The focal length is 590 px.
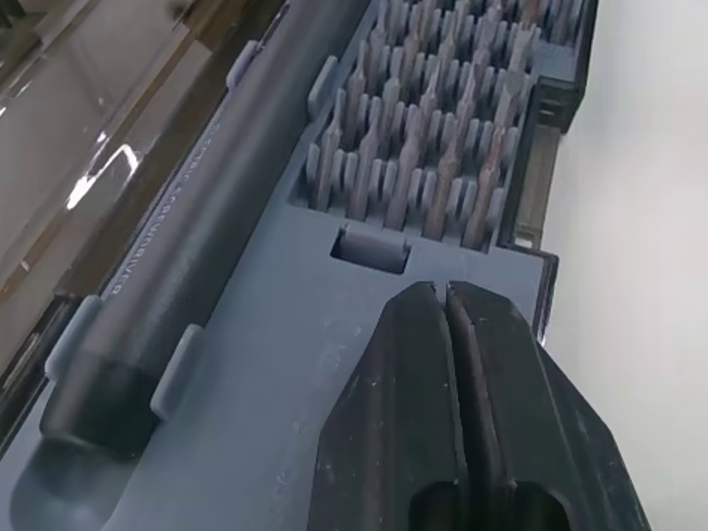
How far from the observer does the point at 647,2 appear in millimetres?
172

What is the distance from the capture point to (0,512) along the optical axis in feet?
0.277

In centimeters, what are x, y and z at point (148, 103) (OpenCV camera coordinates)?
(-5.0, -3.9, 14.5)

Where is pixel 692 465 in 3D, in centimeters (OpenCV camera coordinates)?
(6.3, 3.7, 10.6)

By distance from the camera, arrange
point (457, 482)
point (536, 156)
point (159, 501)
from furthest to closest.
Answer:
1. point (536, 156)
2. point (159, 501)
3. point (457, 482)

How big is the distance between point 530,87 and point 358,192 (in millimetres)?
45

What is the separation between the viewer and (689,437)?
108 millimetres

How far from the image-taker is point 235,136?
107 mm

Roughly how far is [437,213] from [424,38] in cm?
4.4

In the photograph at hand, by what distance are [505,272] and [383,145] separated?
0.035 metres

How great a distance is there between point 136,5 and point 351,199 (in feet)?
0.334

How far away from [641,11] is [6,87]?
0.580 feet

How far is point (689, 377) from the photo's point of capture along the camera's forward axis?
0.114m

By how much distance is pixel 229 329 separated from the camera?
0.098 meters

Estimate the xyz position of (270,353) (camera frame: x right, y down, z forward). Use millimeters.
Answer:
(-13, 14, 97)

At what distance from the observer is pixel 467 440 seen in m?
0.062

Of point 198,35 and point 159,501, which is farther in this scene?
point 198,35

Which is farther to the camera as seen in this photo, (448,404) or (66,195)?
(66,195)

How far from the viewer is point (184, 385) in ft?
0.299

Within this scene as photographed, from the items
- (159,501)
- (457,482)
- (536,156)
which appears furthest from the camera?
(536,156)

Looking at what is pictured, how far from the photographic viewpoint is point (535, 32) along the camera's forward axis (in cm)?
12.5

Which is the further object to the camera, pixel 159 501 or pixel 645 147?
pixel 645 147
